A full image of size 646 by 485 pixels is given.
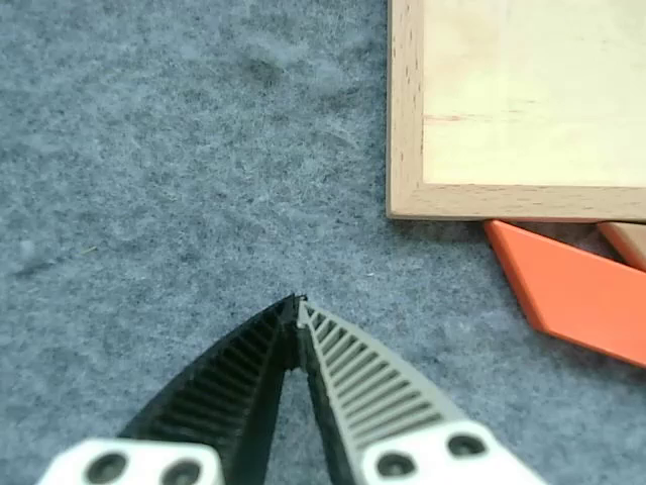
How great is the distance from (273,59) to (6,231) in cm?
9.5

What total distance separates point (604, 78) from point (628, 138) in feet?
0.065

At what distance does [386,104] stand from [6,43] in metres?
0.118

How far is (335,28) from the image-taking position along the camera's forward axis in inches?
5.53

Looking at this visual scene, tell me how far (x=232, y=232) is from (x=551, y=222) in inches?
3.75

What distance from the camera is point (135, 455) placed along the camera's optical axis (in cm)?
7.2

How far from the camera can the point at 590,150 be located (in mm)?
136

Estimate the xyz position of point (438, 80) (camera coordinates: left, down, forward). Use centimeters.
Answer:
(-3.5, -4.9, 13.9)

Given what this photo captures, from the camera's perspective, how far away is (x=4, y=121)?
0.138 m

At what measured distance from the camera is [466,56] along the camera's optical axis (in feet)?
0.458

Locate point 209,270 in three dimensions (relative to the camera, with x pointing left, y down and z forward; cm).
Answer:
(3.4, 0.8, 13.5)

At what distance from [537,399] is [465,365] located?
0.023m

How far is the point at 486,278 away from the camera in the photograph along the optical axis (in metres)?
0.136

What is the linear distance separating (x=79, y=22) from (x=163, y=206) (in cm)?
6.3

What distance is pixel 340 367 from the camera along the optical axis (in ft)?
0.321

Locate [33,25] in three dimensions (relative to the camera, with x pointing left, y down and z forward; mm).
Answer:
(89, -67, 140)

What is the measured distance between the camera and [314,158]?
0.138 meters

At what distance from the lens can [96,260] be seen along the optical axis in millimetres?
135
